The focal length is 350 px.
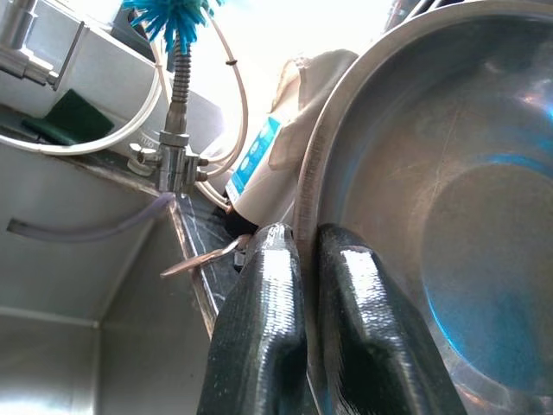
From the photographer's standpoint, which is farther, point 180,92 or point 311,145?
point 180,92

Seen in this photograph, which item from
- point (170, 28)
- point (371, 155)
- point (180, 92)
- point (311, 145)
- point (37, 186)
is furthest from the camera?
point (37, 186)

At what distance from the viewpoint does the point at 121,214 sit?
43.9 cm

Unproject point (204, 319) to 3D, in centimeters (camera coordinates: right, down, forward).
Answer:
(-6.1, 9.2, 27.9)

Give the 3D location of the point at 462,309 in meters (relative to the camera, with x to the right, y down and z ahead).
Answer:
(0.071, 0.040, 0.131)

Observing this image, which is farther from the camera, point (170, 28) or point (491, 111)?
point (170, 28)

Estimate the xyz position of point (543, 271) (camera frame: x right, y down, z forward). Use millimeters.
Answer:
(108, 26, 138)

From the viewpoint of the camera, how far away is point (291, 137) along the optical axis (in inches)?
14.64

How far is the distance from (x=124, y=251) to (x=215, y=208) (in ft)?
0.44

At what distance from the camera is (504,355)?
13.1 cm

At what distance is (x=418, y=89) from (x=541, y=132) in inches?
2.55

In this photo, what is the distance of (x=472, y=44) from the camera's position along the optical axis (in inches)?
4.96

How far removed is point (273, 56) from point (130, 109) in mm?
222

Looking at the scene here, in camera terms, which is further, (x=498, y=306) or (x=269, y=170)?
(x=269, y=170)

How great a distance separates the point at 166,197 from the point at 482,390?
1.288ft

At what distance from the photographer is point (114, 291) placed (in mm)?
474

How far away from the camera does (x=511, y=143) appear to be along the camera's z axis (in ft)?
0.48

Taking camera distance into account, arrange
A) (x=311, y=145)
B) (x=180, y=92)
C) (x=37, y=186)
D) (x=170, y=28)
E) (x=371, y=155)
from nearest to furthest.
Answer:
1. (x=311, y=145)
2. (x=371, y=155)
3. (x=170, y=28)
4. (x=180, y=92)
5. (x=37, y=186)

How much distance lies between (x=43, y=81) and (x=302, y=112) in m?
0.27

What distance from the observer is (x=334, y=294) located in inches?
2.72

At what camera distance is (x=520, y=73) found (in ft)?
0.46

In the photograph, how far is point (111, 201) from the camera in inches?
16.79

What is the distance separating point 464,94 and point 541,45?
0.03 metres
